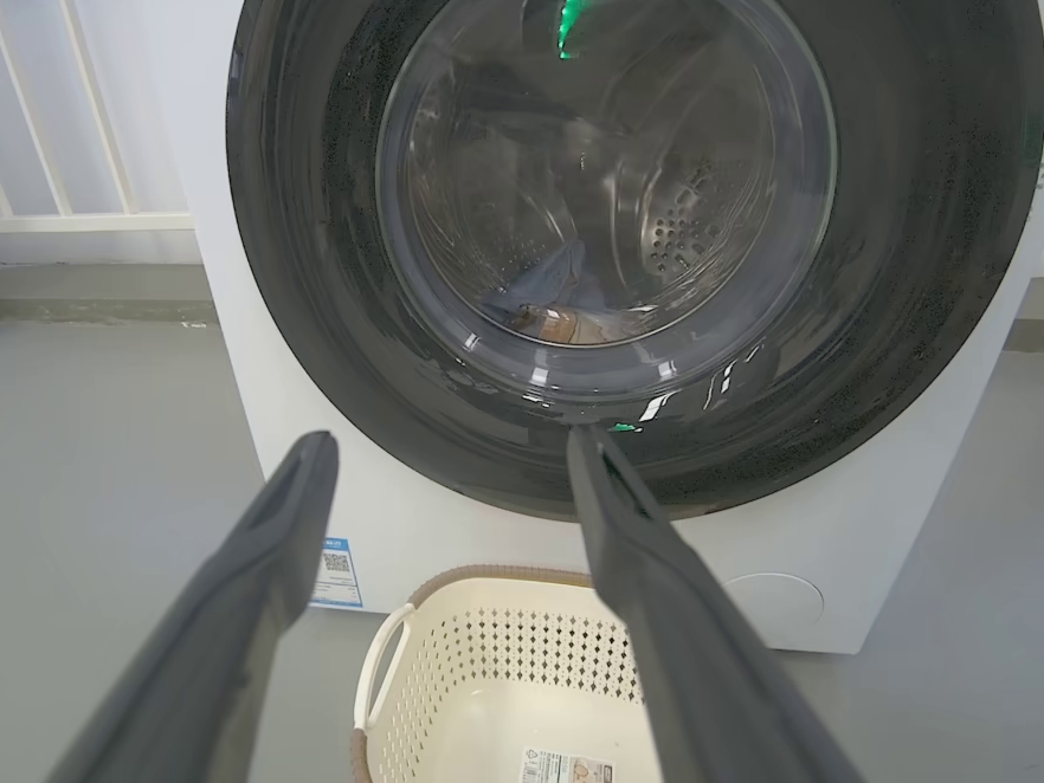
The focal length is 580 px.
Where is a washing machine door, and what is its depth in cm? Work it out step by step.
Pixel: (897, 226)
Edge pixels: (238, 225), (1023, 225)
Apparent size = 1023 - 238 = 785 px
Physical size ~ 45.0 cm
Depth = focal length * physical size / apparent size = 580 * 45.0 / 785 = 33.2 cm
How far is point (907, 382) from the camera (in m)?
0.35
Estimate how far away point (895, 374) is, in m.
0.35
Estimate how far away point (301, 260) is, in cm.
38.9
